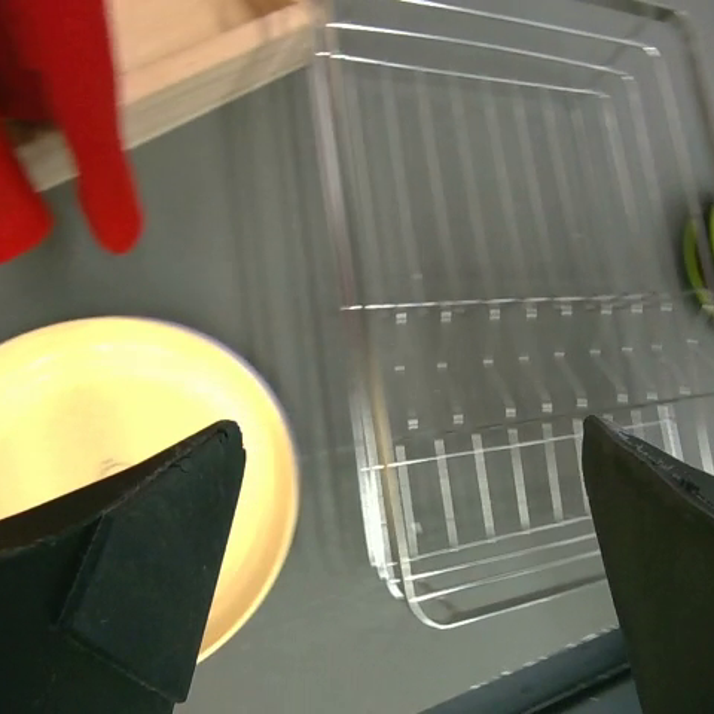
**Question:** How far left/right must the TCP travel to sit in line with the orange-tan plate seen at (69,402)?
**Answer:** 19.6 cm left

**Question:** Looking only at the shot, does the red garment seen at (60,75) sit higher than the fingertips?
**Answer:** Yes

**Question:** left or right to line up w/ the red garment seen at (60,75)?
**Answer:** Left

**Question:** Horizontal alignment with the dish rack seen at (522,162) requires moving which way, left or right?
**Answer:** Right

